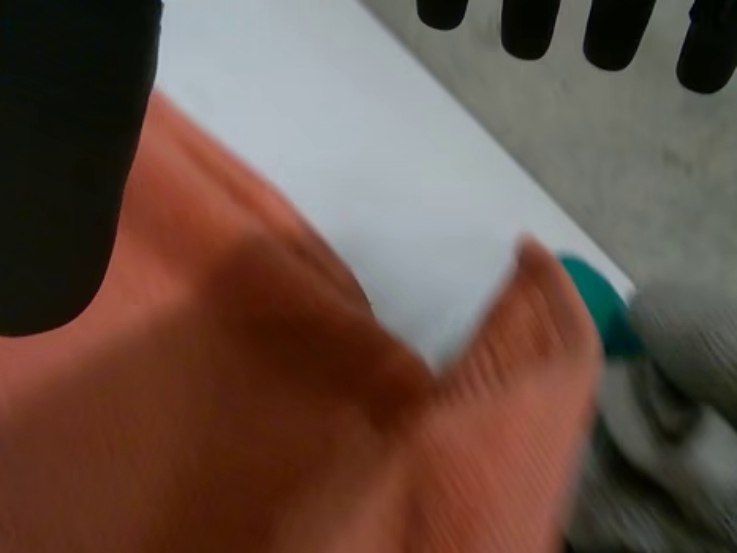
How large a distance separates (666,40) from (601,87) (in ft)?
0.22

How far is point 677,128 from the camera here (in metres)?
0.54

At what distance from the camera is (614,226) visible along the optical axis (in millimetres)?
598

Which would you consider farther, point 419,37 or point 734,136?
point 419,37

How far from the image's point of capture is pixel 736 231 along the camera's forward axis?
0.55m

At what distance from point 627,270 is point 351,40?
1.135 ft

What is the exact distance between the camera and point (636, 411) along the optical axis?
250mm

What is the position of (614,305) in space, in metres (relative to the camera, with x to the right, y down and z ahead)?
(0.155, 0.018, 0.381)

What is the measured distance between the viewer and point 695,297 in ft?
0.87

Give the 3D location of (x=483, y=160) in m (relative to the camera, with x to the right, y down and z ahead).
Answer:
(0.105, -0.106, 0.563)

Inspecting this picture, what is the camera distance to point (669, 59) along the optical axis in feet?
1.74

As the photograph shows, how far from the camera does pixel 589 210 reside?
60.5cm

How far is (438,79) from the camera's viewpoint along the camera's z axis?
2.065 ft

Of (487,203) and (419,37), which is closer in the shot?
(487,203)

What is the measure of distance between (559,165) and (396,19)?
22.2cm

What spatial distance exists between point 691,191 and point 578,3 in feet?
0.66

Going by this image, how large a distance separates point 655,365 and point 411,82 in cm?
39.1

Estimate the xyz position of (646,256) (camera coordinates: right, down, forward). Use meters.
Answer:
(0.273, -0.019, 0.593)

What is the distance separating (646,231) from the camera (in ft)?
1.92

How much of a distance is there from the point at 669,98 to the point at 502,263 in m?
0.24
